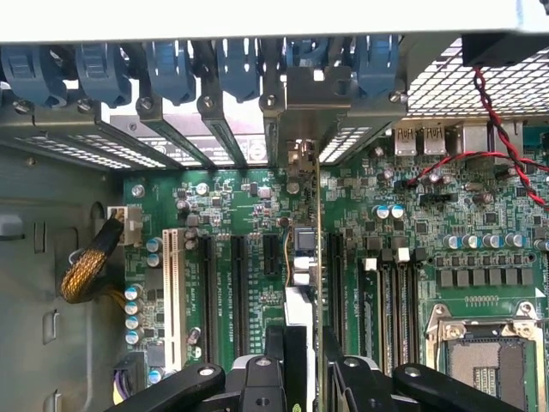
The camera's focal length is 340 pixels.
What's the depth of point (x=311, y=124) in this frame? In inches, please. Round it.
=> Roughly 5 inches.
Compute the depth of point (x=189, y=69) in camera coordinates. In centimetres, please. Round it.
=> Its depth is about 10 centimetres.
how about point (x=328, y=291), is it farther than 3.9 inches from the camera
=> Yes.
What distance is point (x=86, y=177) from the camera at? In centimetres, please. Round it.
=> 19 centimetres.
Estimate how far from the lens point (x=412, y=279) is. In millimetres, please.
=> Somewhere near 216 millimetres.
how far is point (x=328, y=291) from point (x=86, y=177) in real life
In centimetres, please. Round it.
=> About 16 centimetres, straight-line.
